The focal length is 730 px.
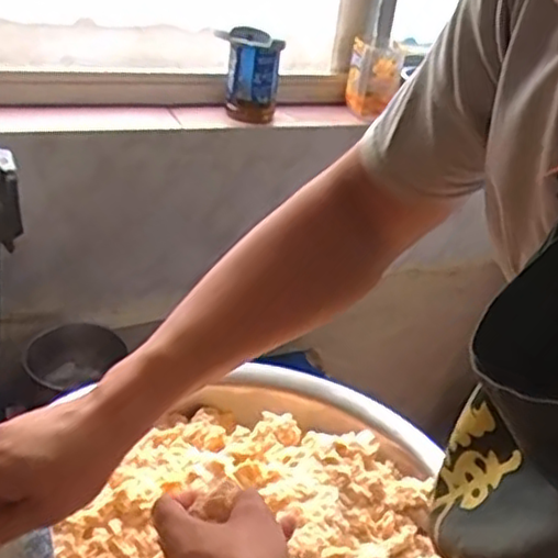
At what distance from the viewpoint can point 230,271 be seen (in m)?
0.512

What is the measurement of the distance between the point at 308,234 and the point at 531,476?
0.688 feet

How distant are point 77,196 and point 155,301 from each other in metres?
0.215

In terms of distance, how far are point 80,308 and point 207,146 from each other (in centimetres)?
33.7

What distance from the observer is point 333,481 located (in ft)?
2.089

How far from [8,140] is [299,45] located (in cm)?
51.1

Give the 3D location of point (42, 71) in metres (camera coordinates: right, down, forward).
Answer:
(-0.363, -0.318, 1.125)

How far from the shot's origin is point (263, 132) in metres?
1.173

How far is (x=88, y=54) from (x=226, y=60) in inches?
8.69

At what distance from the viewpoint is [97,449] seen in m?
0.481

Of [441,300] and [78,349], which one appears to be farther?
[441,300]

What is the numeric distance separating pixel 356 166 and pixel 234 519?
23.9 centimetres

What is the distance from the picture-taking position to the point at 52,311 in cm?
119.0

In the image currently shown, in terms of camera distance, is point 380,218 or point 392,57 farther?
point 392,57

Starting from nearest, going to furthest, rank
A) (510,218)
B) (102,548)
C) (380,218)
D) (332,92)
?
(510,218), (380,218), (102,548), (332,92)

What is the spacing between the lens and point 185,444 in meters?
0.727

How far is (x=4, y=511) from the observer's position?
19.09 inches

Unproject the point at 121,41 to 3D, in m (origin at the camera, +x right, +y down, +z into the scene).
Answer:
(-0.260, -0.392, 1.204)

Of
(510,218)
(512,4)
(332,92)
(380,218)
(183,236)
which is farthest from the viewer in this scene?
(332,92)

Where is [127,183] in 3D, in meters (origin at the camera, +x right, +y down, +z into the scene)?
(-0.221, -0.139, 1.071)

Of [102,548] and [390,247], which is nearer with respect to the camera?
[390,247]

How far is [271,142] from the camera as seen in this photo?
118.1cm

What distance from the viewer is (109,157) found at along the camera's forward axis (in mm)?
1064
